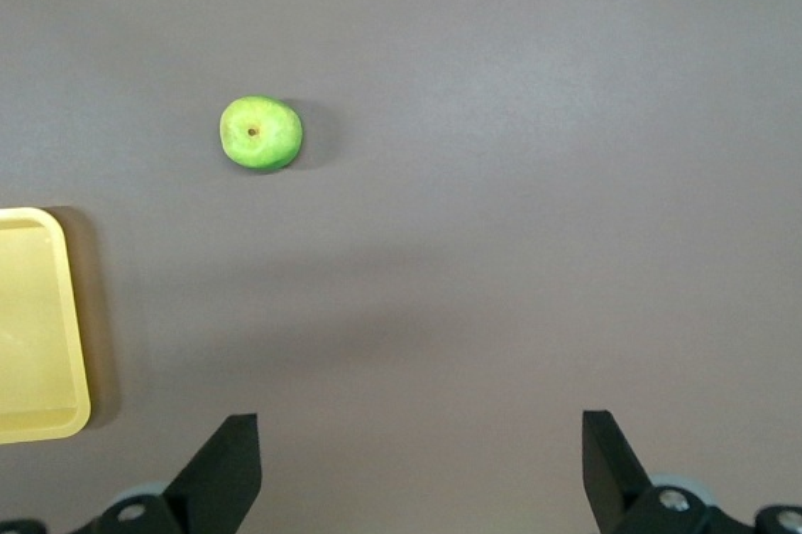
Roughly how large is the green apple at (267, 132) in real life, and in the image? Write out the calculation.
Real size: about 8.1 cm
Endpoints: (220, 132), (303, 132)
Size in pixels = 303 - 220 = 83 px
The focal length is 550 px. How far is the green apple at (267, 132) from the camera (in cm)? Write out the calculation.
Distance = focal length * real size / size in pixels = 550 * 8.1 / 83 = 53.7 cm
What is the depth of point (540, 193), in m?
0.638
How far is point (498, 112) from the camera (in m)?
0.627
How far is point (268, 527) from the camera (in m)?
0.667
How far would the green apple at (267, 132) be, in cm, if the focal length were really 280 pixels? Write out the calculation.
Distance = focal length * real size / size in pixels = 280 * 8.1 / 83 = 27.3 cm
